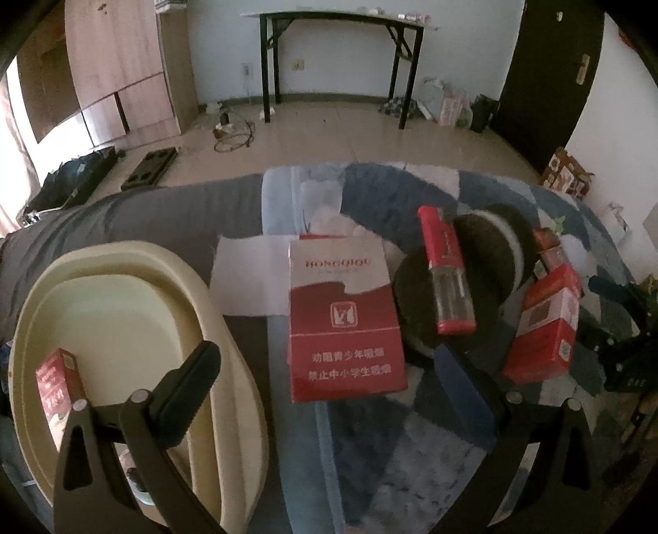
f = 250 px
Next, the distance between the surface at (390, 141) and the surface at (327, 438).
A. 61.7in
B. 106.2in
A
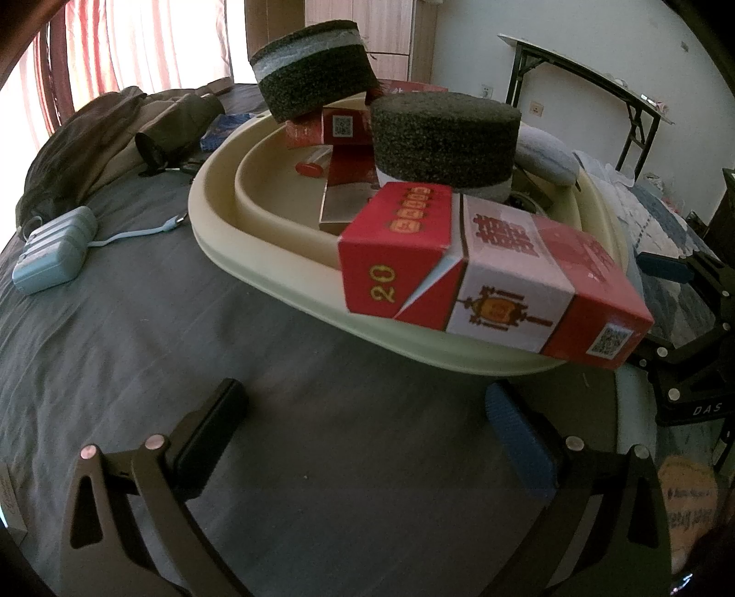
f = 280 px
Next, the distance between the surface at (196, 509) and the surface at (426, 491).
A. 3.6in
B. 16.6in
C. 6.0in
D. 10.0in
A
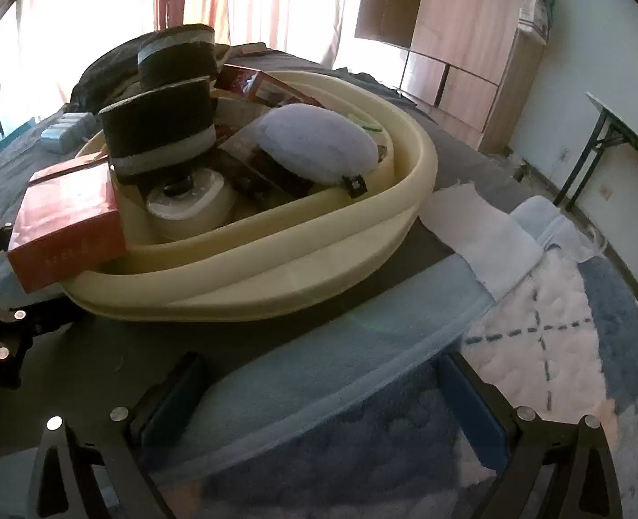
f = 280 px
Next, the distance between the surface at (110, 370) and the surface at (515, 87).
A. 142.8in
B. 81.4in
B
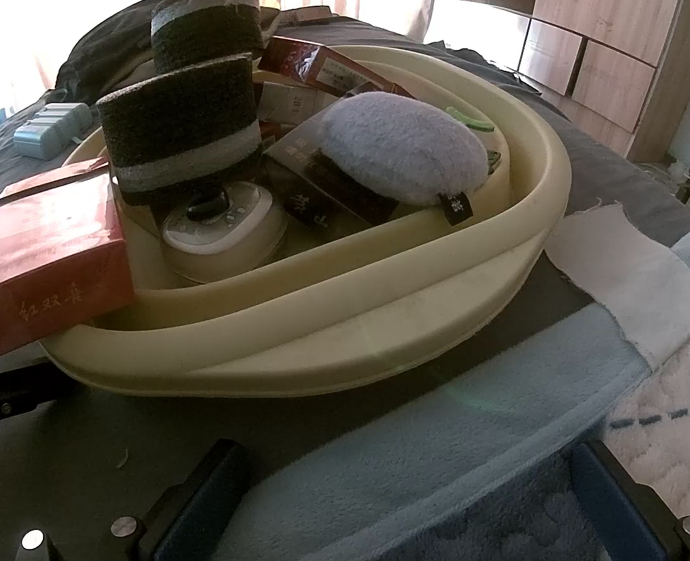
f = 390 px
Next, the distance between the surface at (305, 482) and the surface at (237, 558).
1.1in
